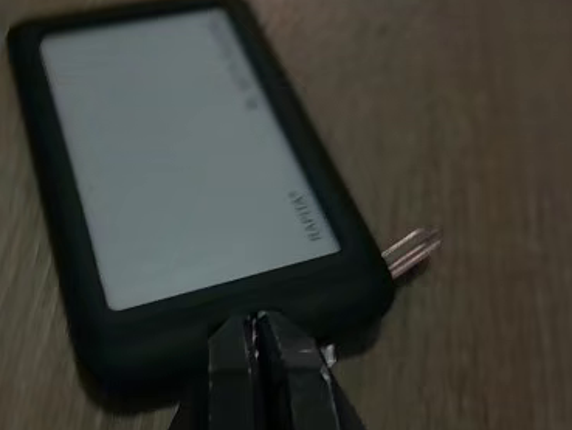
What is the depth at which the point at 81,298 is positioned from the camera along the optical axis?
0.126 metres

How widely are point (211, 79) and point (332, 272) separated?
2.48 inches

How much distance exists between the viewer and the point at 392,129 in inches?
6.97

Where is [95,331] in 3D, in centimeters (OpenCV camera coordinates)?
(-3.9, 2.4, 12.2)

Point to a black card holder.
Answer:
[185, 169]

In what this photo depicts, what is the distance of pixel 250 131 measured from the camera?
0.161 m

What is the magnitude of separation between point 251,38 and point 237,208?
0.057 m

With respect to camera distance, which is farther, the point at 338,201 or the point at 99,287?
the point at 338,201

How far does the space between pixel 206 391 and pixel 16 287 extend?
0.234ft

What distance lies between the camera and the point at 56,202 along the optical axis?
13.8 cm

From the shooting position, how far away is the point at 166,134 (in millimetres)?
156

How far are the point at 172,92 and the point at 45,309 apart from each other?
0.216 ft

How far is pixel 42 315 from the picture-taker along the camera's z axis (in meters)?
0.129

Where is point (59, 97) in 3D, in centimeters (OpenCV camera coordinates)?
(-5.7, -3.0, 15.6)

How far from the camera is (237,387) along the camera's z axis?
0.259ft

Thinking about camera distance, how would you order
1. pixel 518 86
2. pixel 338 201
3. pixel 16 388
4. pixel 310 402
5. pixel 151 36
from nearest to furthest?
pixel 310 402
pixel 16 388
pixel 338 201
pixel 151 36
pixel 518 86

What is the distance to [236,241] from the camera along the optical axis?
0.466 feet

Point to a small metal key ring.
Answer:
[414, 250]

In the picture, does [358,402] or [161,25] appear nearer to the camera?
[358,402]
